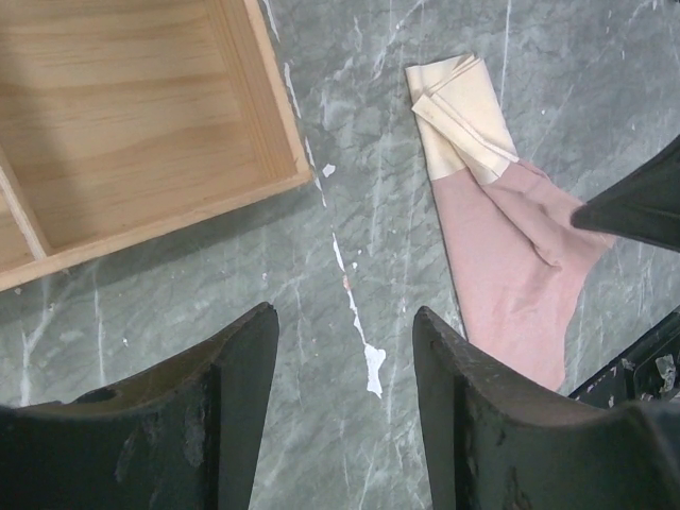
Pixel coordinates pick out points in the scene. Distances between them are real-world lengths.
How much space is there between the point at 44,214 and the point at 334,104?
0.160 m

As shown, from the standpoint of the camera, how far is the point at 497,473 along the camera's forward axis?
5.7 cm

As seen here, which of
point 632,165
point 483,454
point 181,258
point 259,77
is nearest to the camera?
point 483,454

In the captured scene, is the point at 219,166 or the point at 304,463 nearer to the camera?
the point at 219,166

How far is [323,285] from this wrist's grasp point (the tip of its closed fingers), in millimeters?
130

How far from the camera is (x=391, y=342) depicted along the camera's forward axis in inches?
12.07

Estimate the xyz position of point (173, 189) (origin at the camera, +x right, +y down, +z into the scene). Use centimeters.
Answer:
(-8.2, -3.2, 23.0)

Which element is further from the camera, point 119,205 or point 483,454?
point 119,205

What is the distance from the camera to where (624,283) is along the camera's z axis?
437 mm

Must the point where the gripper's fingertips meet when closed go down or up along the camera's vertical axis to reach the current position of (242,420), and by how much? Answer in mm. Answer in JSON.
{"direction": "down", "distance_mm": 20}

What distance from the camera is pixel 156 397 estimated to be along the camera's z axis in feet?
0.246

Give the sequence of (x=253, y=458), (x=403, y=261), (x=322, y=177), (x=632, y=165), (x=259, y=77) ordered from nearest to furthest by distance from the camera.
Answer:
(x=253, y=458)
(x=259, y=77)
(x=322, y=177)
(x=403, y=261)
(x=632, y=165)

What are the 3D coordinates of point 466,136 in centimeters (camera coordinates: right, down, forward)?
(8.5, -8.0, 30.4)

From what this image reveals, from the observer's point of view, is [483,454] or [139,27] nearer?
[483,454]

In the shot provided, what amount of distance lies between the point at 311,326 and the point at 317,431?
67 mm

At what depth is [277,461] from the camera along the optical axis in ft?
0.896

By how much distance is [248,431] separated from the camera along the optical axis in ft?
0.367

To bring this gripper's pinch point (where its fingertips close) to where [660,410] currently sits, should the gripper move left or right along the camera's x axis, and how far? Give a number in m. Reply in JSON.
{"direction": "right", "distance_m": 0.022}

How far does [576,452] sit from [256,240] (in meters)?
0.227

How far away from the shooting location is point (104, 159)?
0.215 metres

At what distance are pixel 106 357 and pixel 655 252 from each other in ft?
1.654

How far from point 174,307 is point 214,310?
2.0 centimetres

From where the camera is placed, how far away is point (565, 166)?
0.380m

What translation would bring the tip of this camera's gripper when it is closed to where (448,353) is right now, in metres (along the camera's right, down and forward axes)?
(0.022, 0.003, -0.051)

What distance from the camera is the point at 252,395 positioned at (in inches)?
4.56

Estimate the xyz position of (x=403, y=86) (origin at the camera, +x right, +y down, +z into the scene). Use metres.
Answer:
(0.041, -0.109, 0.296)

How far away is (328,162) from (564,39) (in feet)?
0.809
